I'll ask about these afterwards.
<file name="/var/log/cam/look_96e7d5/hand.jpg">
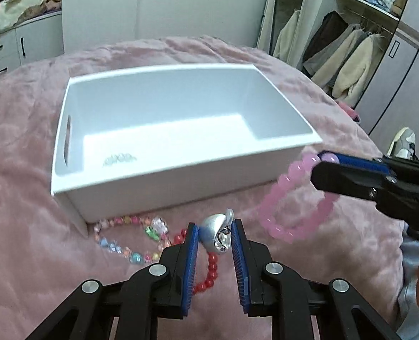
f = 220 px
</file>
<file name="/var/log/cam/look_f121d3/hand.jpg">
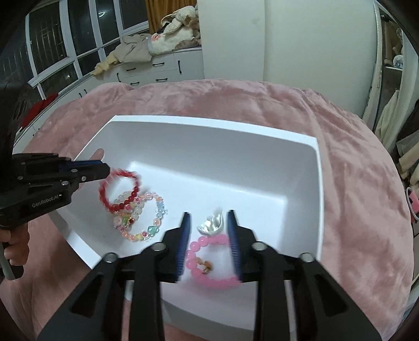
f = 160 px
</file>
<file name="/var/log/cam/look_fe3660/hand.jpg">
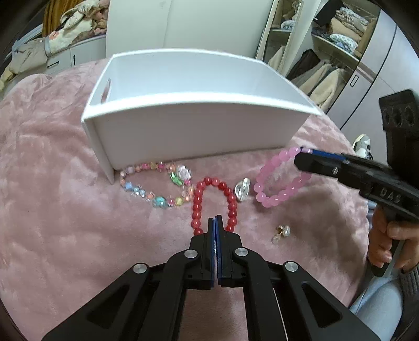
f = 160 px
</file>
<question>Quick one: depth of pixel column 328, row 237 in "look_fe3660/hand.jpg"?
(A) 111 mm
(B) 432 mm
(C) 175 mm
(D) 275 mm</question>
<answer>C</answer>
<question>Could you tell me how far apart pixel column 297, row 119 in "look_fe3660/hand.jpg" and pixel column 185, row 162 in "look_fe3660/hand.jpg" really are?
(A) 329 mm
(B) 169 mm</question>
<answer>B</answer>
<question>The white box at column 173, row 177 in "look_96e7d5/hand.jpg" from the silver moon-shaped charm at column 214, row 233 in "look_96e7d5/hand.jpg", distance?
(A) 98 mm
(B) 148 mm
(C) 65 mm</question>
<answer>A</answer>
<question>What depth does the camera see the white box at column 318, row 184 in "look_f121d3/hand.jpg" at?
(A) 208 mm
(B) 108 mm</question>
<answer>B</answer>
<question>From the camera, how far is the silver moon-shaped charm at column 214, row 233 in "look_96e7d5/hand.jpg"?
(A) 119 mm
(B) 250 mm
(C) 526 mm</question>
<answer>A</answer>
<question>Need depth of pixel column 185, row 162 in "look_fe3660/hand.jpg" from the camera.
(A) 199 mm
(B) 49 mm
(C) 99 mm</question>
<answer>A</answer>
